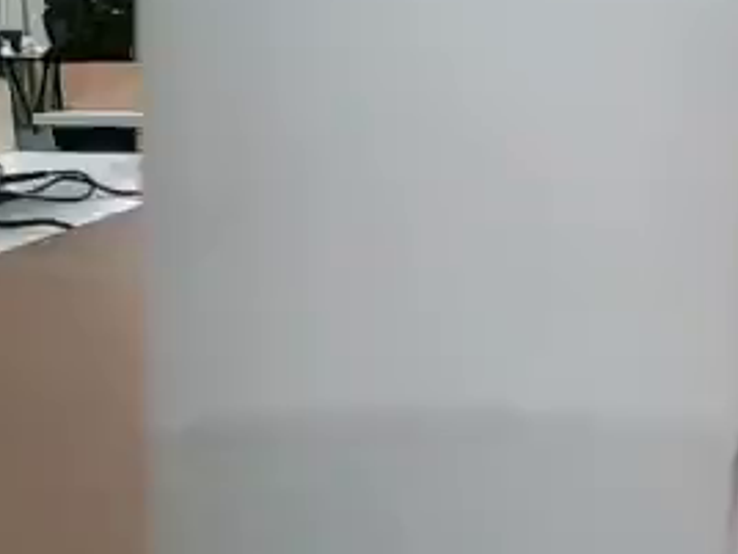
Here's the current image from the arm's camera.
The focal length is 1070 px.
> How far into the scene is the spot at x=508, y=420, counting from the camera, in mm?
82 mm
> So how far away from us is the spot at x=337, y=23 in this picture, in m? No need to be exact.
0.08 m
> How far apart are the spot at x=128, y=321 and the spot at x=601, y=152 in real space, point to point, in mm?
480 mm
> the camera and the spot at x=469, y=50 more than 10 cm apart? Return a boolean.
false
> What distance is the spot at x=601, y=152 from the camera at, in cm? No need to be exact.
8 cm
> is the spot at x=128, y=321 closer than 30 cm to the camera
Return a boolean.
false
